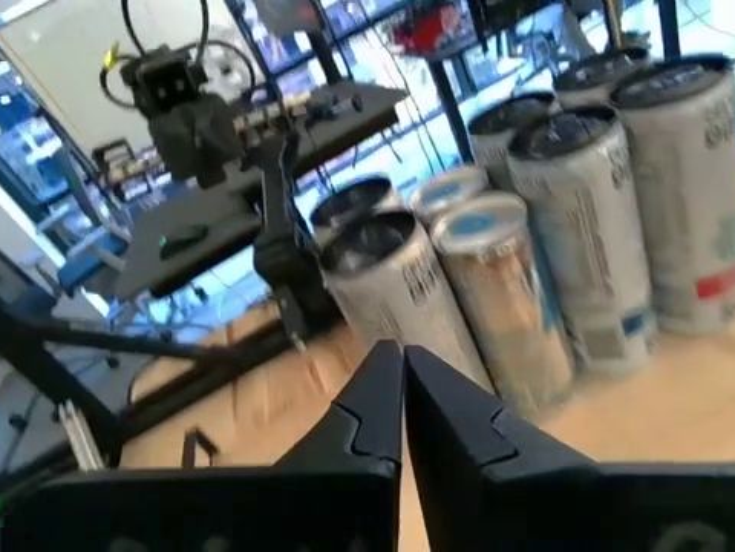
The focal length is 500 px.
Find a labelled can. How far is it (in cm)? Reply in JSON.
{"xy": [677, 98], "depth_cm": 22.8}
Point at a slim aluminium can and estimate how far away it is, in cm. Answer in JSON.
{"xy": [458, 184], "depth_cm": 29.9}
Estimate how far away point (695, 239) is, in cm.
26.3
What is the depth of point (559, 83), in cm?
29.9
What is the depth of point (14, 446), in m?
2.75
